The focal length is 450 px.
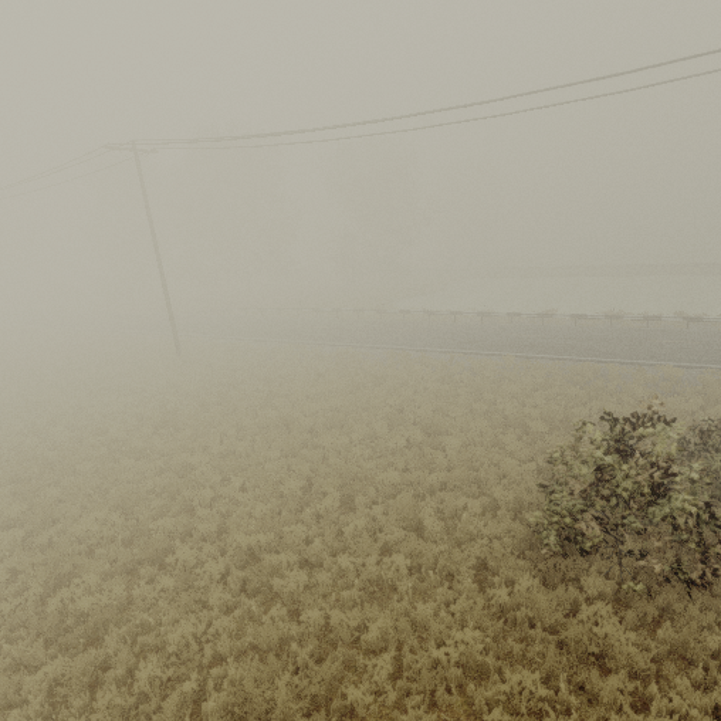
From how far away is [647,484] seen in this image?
790 centimetres

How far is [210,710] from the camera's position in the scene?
270 inches

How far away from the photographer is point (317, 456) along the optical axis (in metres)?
14.3

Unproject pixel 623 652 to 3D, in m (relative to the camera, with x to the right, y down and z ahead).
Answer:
(4.05, 4.48, 6.71)

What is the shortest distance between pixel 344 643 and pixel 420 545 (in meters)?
2.29

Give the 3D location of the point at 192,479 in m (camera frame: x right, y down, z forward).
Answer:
(-4.78, 3.41, 13.41)

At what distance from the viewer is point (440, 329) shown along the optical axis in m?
29.3

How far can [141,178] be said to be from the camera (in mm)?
26028

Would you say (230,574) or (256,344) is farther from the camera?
(256,344)

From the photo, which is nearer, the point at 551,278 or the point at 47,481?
the point at 47,481

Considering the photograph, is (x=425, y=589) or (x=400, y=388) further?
(x=400, y=388)

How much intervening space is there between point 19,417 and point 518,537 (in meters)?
19.9

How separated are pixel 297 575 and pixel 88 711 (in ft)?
11.8

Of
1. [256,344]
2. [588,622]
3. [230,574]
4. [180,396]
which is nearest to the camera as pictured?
[588,622]

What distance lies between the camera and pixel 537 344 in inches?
948

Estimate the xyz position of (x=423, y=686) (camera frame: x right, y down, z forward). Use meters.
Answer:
(1.00, 5.04, 6.97)

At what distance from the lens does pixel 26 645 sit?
852cm

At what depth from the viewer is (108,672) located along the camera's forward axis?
318 inches

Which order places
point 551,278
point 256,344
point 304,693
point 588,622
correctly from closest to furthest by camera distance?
point 304,693 → point 588,622 → point 256,344 → point 551,278

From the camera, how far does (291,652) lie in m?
7.76
